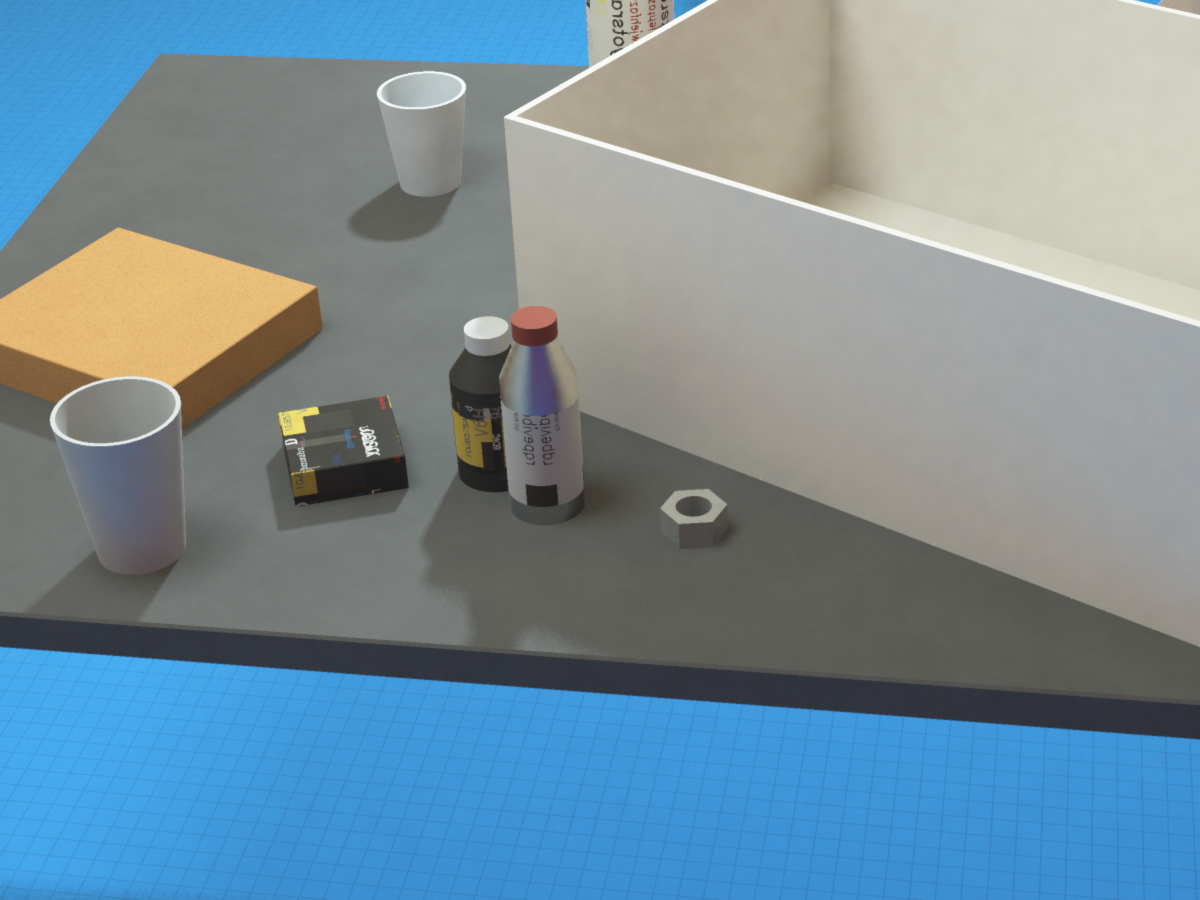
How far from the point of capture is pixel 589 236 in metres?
1.603

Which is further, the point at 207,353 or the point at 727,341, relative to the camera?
the point at 207,353

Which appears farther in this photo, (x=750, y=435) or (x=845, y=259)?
(x=750, y=435)

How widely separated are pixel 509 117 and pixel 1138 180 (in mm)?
503

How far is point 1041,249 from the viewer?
1.855 metres

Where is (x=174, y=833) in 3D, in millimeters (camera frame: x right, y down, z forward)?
(-440, 397, 2424)

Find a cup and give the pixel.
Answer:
(126, 473)

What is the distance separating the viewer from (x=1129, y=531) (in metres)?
1.427

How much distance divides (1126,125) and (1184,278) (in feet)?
0.419

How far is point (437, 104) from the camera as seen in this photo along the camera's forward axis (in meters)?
2.004

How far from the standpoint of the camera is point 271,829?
242.1 cm

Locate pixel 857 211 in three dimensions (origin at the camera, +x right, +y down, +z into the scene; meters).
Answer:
(0.211, -0.196, 1.924)

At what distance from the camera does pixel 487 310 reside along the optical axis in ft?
5.983

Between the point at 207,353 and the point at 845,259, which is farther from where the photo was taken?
the point at 207,353

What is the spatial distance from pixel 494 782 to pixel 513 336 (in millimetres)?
1039

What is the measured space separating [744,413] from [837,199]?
1.348 feet

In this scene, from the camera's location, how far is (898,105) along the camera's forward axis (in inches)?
74.29

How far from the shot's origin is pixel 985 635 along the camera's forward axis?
1454 millimetres
